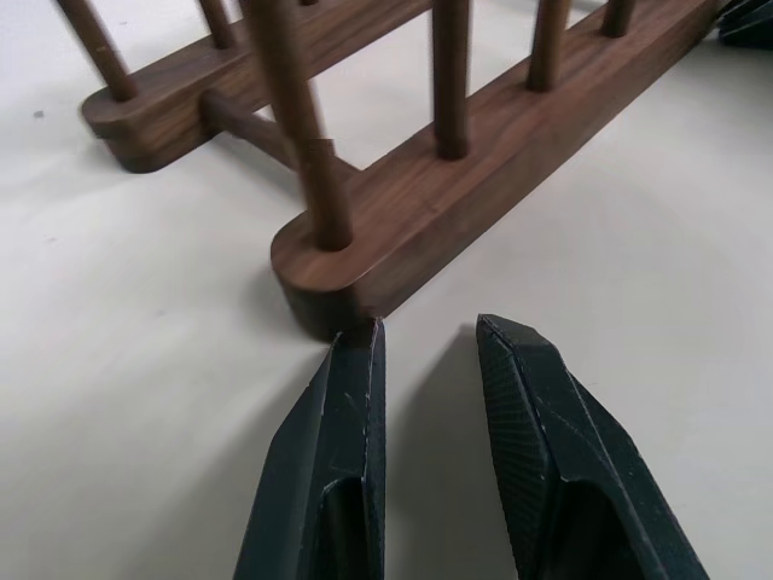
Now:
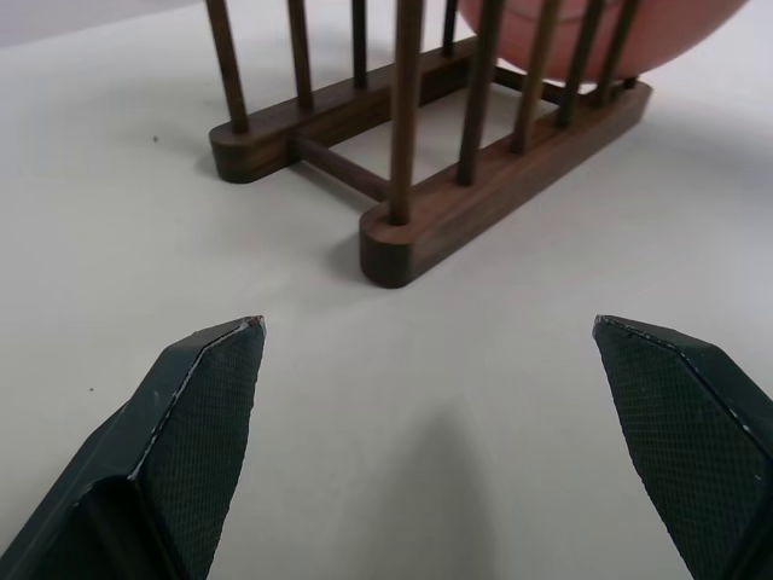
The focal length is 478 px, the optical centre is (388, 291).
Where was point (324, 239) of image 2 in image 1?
[246, 259]
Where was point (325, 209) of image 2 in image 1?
[254, 206]
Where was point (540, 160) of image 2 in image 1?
[578, 97]
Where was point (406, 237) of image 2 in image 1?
[342, 275]
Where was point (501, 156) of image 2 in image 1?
[513, 99]
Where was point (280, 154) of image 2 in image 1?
[192, 123]
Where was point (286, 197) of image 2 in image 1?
[202, 191]
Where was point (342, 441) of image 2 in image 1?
out of view
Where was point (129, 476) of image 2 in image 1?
on the gripper
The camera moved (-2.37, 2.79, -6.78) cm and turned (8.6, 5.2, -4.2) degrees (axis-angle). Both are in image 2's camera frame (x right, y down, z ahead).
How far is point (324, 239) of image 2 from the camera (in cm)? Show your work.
Match in image 1: (246, 259)
Lens distortion: small
With the camera's turn undone = (246, 259) rotated by (-8.6, -5.2, 4.2) degrees = (198, 319)
Shift in x = 198 - 324 = -126 px
Pixels from centre = 198 - 388 = -190 px
Depth = (focal length * move right - pixels from centre * move ahead) / shift = (478 * (-2.37) - (-190) * (-6.78)) / (-126) = (-1132.86 - 1288.2) / (-126) = -2421.06 / (-126) = 19.2 cm
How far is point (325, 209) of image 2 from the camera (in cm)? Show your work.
Match in image 1: (254, 206)
Lens distortion: small
With the camera's turn undone = (254, 206) rotated by (-8.6, -5.2, 4.2) degrees = (213, 266)
Shift in x = 213 - 325 = -112 px
Pixels from centre = 213 - 388 = -175 px
Depth = (focal length * move right - pixels from centre * move ahead) / shift = (478 * (-2.37) - (-175) * (-6.78)) / (-112) = (-1132.86 - 1186.5) / (-112) = -2319.36 / (-112) = 20.7 cm
